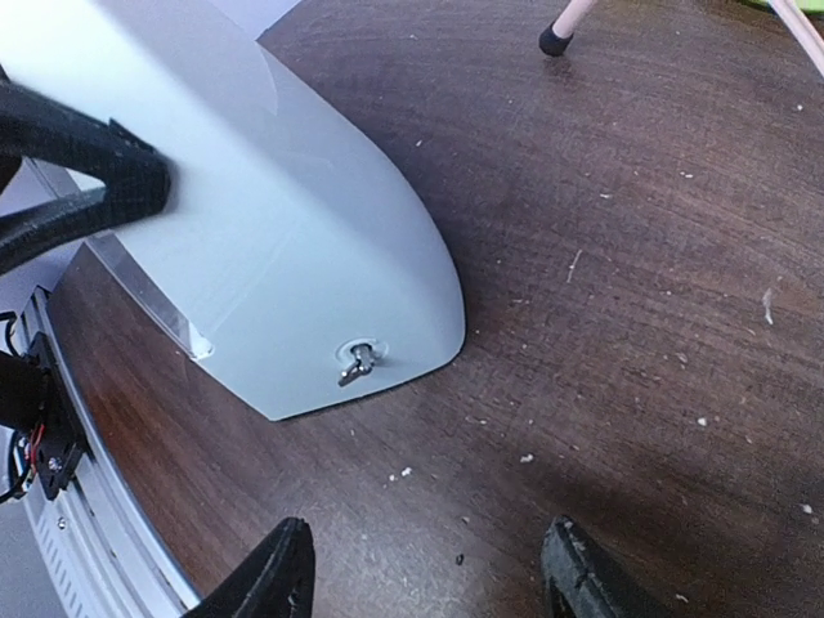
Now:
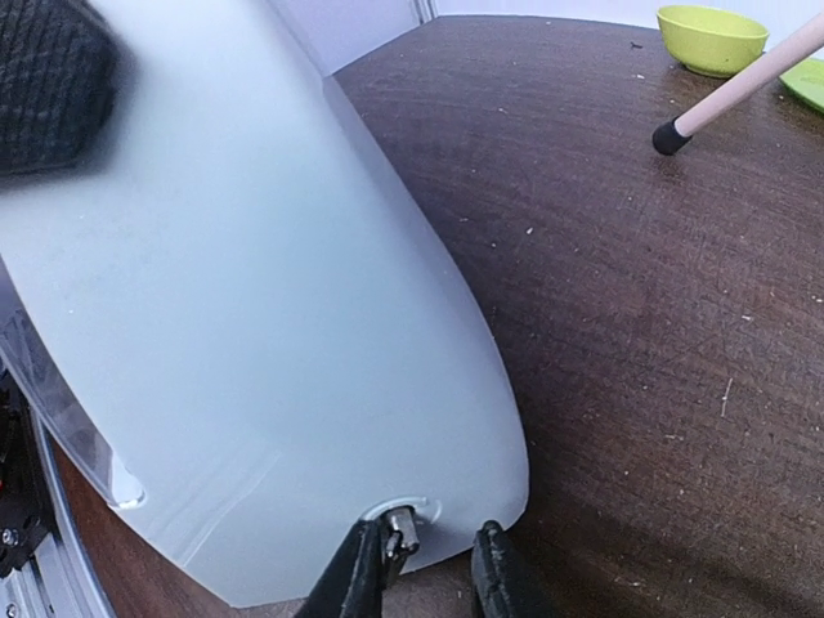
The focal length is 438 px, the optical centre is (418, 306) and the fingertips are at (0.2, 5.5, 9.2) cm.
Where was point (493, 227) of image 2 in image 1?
[391, 144]
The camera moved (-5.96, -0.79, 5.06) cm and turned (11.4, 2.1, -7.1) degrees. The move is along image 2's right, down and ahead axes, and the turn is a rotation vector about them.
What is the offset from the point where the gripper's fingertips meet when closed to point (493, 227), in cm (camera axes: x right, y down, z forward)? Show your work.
In image 1: (391, 144)
Lens distortion: small
With the camera's turn undone = (391, 144) rotated by (-11.4, -2.1, 7.1) degrees = (391, 234)
Shift in x = 391 - 493 = -102 px
Pixels from centre = 391 - 418 = -27 px
Depth = (focal length · move right - pixels from centre · move ahead) / shift = (438 · (-5.96) - (-27) · 5.06) / (-102) = (-2610.48 - (-136.62)) / (-102) = -2473.86 / (-102) = 24.3 cm
Right of the camera = (x - centre x) · depth / focal length = (493 - 418) · 24.3 / 438 = 4.2 cm
Down from the camera = (y - centre y) · depth / focal length = (227 - 306) · 24.3 / 438 = -4.4 cm
Offset = (right, down, depth) - fingertips = (4.2, -4.4, 24.3) - (0.2, 5.5, 9.2) = (4.0, -9.9, 15.1) cm
Between the fingers? no
